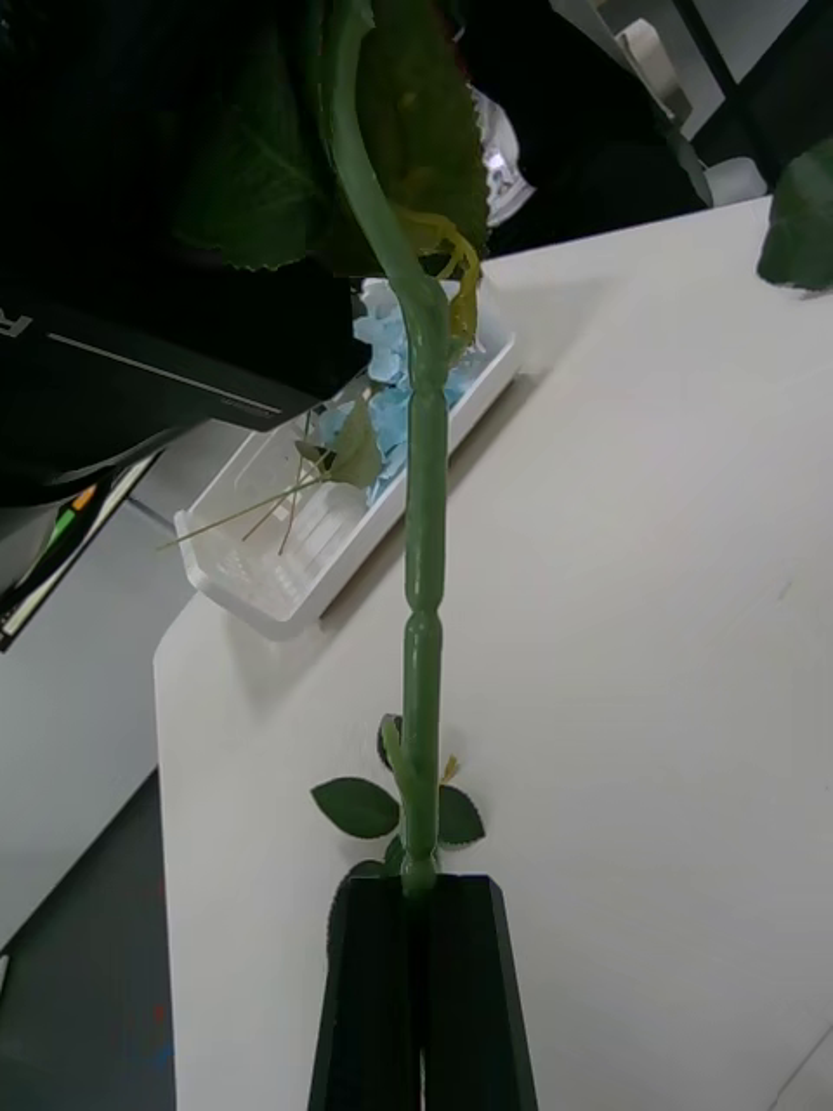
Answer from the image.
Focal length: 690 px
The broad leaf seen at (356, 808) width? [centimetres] 3.2 cm
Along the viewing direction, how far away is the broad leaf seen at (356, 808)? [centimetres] 39.8 cm
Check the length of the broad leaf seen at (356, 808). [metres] 0.045 m
